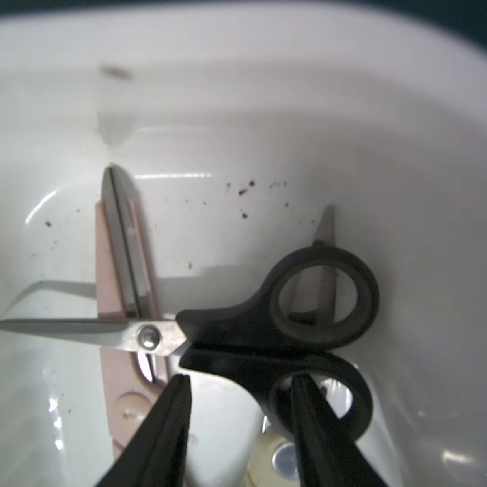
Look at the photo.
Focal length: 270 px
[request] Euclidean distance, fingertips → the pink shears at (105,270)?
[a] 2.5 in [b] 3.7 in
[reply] a
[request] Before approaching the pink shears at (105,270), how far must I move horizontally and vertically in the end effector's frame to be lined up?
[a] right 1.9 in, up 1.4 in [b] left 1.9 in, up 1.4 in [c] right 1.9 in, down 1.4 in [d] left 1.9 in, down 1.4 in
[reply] b
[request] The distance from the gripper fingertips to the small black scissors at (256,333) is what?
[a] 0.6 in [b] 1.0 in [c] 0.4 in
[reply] b
